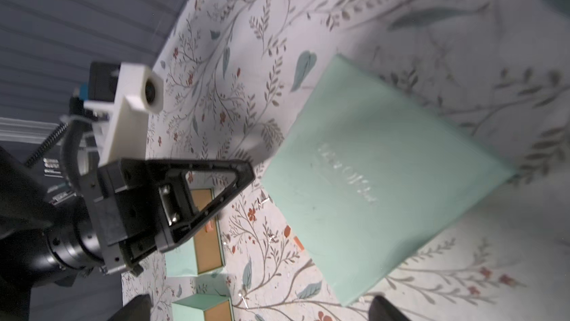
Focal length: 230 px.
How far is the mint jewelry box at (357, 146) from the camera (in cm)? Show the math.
Physical span: about 8.7 cm
Edge pixels: (313, 90), (431, 239)
Span in pixels = sqrt((431 - 313)^2 + (239 - 90)^2) = 190 px
Distance from the camera = focal length * physical span / span in pixels = 230 * 8.7 / 190 = 10.5 cm
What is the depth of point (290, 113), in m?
0.193
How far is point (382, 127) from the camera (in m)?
0.103
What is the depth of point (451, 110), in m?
0.115
